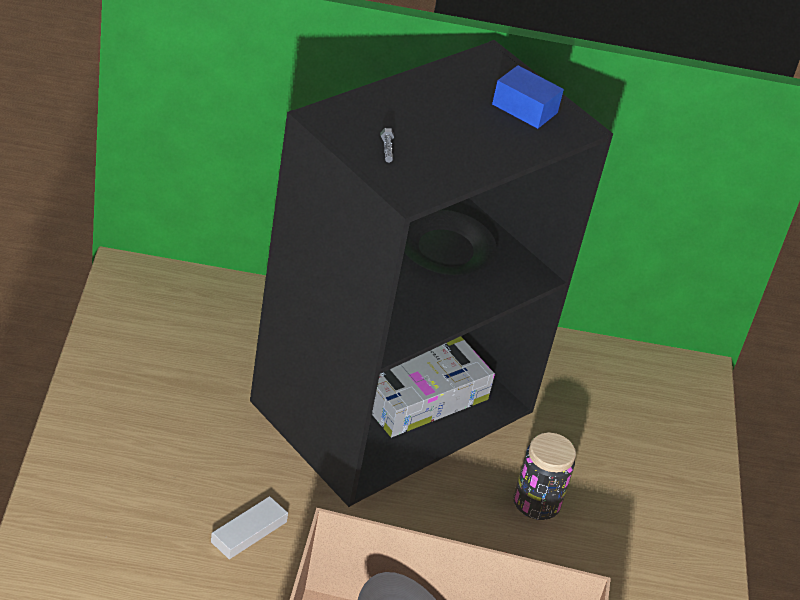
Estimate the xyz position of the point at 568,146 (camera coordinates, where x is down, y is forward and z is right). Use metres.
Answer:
(-0.207, 2.320, 0.227)

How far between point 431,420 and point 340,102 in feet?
1.91

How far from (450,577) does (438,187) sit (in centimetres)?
53.2

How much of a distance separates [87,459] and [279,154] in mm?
564

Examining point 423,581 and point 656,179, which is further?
point 656,179

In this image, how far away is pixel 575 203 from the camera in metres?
2.45

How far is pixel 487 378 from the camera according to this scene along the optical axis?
8.770ft

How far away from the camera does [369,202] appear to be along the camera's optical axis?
220.4 cm

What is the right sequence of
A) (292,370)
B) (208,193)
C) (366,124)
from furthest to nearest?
1. (208,193)
2. (292,370)
3. (366,124)

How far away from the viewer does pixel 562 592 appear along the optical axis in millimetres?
2304

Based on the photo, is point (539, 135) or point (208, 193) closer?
point (539, 135)

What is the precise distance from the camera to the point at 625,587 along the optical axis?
2.49 m

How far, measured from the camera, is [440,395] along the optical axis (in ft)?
8.62

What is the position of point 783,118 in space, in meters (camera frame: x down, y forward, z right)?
(-0.270, 2.565, 0.571)

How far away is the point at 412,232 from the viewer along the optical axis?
8.359 feet

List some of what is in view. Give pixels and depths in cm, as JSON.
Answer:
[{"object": "bolt", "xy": [387, 140], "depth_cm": 224.8}, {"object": "jar", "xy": [544, 476], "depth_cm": 248.9}]

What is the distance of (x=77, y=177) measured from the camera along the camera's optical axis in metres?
4.33

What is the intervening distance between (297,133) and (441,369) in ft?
1.78
